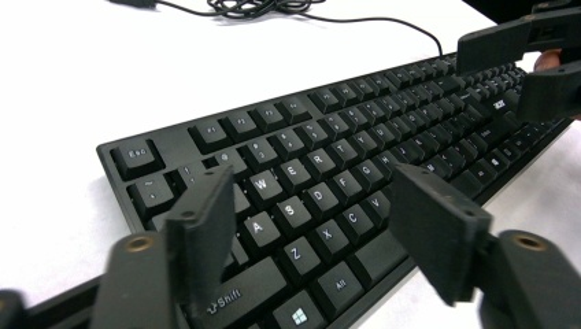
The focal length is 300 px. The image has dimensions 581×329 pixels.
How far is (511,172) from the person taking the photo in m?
0.224

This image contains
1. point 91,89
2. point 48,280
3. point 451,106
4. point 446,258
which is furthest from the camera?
point 451,106

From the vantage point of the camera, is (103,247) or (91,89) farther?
(91,89)

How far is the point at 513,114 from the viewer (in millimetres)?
276

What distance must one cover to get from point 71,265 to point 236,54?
18.5 centimetres

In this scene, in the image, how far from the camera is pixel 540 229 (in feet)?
0.714

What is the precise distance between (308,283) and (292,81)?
163 millimetres

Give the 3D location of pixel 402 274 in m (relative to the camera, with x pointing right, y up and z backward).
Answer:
(0.055, -0.055, -0.147)

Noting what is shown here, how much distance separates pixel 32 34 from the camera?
7.64 inches

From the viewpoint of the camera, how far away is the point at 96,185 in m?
0.146

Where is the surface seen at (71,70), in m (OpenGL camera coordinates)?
(-0.138, 0.059, -0.185)

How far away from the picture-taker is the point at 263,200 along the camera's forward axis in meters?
0.143

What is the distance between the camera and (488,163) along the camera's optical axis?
21.5 cm

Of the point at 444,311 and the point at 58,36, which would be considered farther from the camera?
the point at 58,36

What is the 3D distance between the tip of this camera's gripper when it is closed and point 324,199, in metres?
0.042

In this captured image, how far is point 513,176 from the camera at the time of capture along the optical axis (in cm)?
22.3

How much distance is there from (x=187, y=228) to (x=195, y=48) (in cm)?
20.3

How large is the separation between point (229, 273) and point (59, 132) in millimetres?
121

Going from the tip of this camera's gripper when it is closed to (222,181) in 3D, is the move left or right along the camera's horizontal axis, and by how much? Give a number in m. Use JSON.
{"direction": "left", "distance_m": 0.030}

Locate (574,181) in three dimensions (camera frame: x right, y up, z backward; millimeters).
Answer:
(258, -15, -268)

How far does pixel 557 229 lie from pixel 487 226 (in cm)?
22.5

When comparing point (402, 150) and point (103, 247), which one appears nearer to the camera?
point (103, 247)

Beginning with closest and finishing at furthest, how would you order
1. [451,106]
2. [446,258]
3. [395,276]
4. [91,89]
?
[446,258] → [395,276] → [91,89] → [451,106]

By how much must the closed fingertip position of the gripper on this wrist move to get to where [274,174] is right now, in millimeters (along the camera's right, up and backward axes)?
(-18, 2, -45)

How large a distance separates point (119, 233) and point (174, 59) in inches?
5.39

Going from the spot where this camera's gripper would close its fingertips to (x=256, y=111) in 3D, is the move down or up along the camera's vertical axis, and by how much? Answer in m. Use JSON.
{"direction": "up", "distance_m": 0.039}

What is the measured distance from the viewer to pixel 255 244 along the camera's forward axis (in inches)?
5.14
